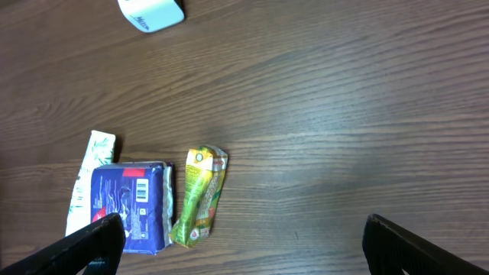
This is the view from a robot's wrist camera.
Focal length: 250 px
### Tap the purple packet at (131, 186) on its right side, camera view. Does the purple packet at (131, 186) end up farther or closer, relative to the green packet at (206, 163)?
farther

### In a horizontally flipped copy of this image, which side of the green packet at (206, 163) would the purple packet at (131, 186) be on, right or left?
right

